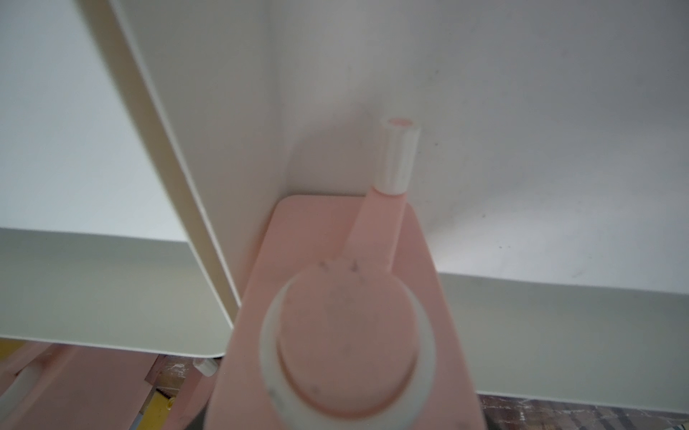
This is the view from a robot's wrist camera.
- the surface at [488, 242] ↔ the surface at [476, 207] distance: 22 millimeters
- camera proximity the surface at [71, 73] vs the surface at [488, 242]: The surface at [71, 73]
- depth reading for the surface at [175, 320]: 118 millimeters
- line length the surface at [128, 399] to the surface at [71, 73]: 187 millimeters
- lens-to-surface at [482, 252] distance: 113 millimeters
- the surface at [476, 207] vs the surface at [128, 399] farther: The surface at [128, 399]
- the surface at [190, 226] z distance from camera: 60 millimeters
